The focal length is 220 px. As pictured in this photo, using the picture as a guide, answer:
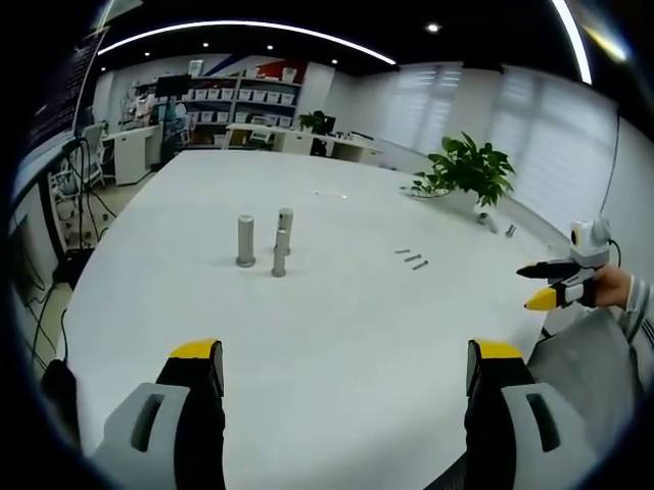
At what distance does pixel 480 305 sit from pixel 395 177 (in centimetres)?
98.1

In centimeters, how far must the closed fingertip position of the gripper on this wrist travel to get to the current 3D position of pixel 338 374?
8.1

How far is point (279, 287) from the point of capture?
0.249 meters

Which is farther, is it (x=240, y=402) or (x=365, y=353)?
(x=365, y=353)

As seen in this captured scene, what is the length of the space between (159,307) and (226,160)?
0.682 metres

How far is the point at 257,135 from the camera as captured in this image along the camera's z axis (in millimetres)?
3785

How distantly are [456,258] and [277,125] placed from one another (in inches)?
195.70

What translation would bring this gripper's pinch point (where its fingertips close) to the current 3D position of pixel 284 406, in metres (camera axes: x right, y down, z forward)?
(-0.049, 0.067, 0.020)

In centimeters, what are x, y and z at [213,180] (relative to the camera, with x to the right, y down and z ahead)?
(-34.5, -18.7, 48.4)

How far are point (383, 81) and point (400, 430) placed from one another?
17.022 feet

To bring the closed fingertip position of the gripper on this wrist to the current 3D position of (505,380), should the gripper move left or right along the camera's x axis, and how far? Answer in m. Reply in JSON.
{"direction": "right", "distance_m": 0.063}

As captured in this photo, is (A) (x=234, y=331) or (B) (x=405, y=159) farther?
(B) (x=405, y=159)

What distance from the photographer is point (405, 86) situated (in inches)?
121.72

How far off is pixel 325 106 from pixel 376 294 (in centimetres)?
550.1

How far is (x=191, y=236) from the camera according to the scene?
278mm

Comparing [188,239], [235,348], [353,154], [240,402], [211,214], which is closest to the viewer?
[240,402]

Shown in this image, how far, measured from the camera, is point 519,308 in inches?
13.29

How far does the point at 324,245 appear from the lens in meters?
0.352

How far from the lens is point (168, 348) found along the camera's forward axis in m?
0.135

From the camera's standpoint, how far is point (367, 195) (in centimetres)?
66.3

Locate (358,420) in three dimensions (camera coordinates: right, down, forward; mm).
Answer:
(13, 141, 139)

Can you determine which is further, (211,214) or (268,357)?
(211,214)

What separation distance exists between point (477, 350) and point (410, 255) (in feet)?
1.060

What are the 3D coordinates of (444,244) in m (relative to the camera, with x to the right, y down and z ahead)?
(0.253, -0.014, 0.498)

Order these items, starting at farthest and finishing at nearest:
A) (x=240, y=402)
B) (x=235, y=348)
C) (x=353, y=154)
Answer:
(x=353, y=154) → (x=235, y=348) → (x=240, y=402)

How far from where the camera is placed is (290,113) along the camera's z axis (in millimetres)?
4136

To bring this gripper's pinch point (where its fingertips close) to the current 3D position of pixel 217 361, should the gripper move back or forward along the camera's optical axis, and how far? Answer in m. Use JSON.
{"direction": "back", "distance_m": 0.035}
